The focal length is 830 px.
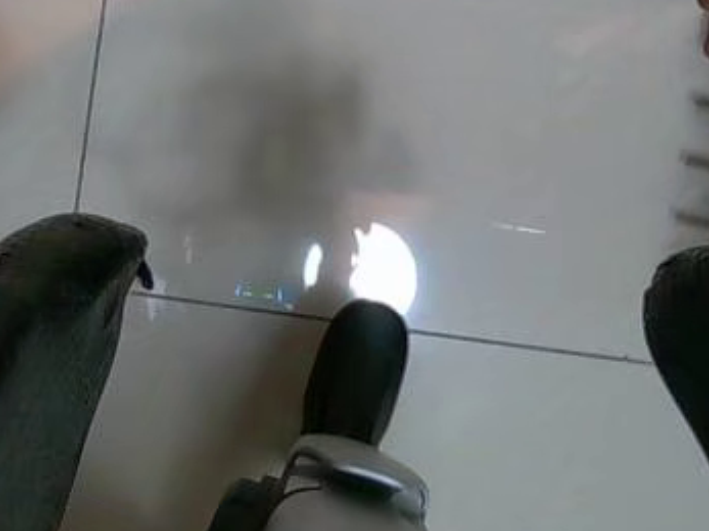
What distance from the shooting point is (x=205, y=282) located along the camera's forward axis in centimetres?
63.8

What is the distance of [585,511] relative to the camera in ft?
2.161

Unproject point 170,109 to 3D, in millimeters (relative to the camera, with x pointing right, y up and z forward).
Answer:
(-141, 120, 622)

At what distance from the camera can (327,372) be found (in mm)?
639

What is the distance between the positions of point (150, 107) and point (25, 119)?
96mm

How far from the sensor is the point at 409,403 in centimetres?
65.3

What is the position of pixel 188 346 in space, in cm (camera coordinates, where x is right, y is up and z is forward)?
(-12.8, -6.2, 64.3)

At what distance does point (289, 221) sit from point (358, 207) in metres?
0.055

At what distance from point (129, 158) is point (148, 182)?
23mm

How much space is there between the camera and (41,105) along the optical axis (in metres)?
0.618

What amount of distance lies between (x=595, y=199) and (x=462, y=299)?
0.420 feet

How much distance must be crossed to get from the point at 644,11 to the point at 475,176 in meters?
0.182

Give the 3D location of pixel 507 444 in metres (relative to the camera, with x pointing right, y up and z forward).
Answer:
(0.118, -0.137, 0.656)

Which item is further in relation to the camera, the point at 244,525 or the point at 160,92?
the point at 160,92

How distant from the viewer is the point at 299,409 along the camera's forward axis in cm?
65.2

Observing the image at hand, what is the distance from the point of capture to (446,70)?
2.055ft

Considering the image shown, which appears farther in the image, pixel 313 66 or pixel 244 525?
pixel 313 66

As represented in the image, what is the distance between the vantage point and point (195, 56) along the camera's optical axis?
2.029ft

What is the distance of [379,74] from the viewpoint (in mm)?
625

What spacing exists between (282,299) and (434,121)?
0.180 meters
